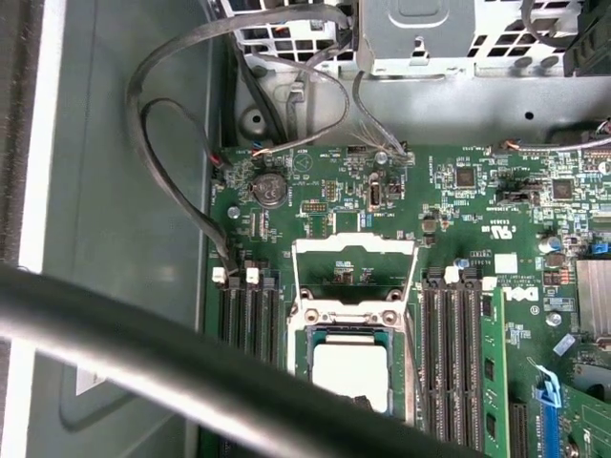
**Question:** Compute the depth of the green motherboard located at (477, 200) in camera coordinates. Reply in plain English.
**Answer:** From where the picture was taken, the green motherboard located at (477, 200) is about 9.1 inches away.

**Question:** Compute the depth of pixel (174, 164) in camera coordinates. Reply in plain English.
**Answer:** From where the picture was taken, pixel (174, 164) is about 7.8 inches away.

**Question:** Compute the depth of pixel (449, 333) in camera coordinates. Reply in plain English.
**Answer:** From where the picture was taken, pixel (449, 333) is about 8.6 inches away.

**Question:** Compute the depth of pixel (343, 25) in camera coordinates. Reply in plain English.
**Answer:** From where the picture was taken, pixel (343, 25) is about 7.1 inches away.

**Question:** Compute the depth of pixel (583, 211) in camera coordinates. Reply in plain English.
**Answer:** From where the picture was taken, pixel (583, 211) is about 8.9 inches away.

